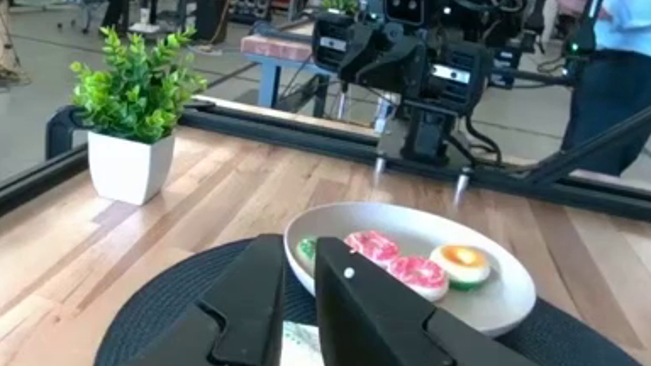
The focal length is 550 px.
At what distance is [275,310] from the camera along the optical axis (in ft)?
0.243

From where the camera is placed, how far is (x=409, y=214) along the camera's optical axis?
21.07 inches

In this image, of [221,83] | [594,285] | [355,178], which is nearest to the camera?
[594,285]

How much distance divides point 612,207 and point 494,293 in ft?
1.148

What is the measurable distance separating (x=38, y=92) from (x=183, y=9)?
46.11 inches

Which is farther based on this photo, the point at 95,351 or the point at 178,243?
the point at 178,243

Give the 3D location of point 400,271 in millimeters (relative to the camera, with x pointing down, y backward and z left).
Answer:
(71, -454, -59)

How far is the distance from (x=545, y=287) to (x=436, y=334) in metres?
0.498

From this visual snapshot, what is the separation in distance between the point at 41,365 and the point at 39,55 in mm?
4108

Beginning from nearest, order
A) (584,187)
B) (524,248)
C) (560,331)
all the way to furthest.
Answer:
1. (560,331)
2. (524,248)
3. (584,187)

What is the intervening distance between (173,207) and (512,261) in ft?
1.035

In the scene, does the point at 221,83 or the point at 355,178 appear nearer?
the point at 355,178

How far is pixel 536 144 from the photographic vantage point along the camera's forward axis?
2866 mm

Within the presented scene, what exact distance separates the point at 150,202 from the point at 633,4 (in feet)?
4.790

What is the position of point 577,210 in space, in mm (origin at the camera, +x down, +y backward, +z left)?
(35, -737, -315)

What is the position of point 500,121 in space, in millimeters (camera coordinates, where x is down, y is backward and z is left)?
(-349, -3211, -968)

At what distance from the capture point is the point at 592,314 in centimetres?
49.6

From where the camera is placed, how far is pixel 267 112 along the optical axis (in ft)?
2.843

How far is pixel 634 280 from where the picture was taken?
0.572 meters

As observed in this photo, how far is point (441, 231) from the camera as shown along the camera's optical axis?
529 millimetres

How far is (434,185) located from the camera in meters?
0.736

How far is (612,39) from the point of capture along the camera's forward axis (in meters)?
1.566

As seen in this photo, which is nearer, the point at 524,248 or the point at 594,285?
the point at 594,285
